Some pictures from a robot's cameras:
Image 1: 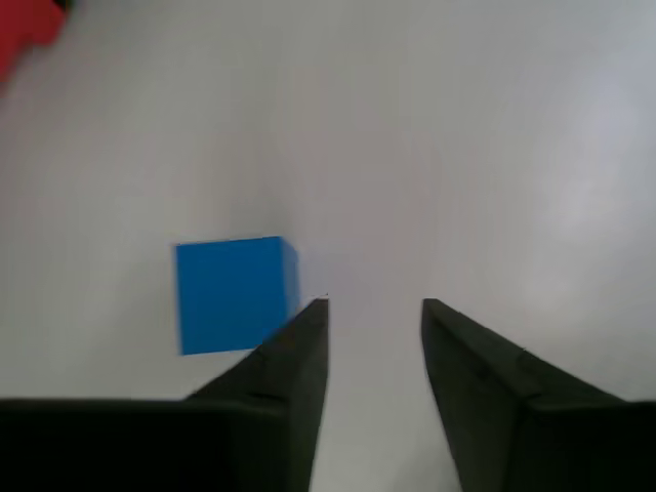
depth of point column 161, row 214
20.9 centimeters.
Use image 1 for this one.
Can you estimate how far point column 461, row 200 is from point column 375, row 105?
7.3 centimeters.
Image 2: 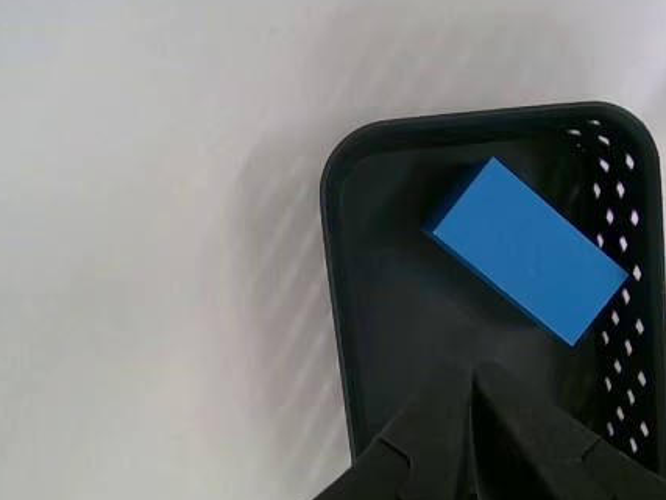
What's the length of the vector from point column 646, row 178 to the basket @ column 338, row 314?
14.3 centimeters.
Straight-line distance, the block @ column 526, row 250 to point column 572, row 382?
9.4 centimeters.
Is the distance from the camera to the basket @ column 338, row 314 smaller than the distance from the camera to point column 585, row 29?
Yep.
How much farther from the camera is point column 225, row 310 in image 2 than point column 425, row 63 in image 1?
5.6 centimeters.
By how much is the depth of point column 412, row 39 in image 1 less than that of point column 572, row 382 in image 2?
6.4 centimeters.
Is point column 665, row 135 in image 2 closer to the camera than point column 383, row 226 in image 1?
Nope.
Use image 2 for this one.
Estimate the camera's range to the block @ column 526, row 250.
24.5 centimeters.
